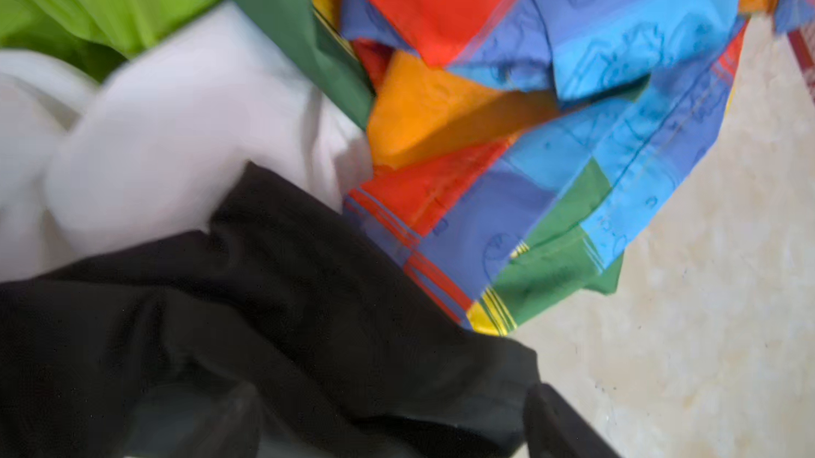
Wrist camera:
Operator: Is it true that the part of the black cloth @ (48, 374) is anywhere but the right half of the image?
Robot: yes
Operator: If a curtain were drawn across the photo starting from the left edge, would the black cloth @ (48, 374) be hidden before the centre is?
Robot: yes
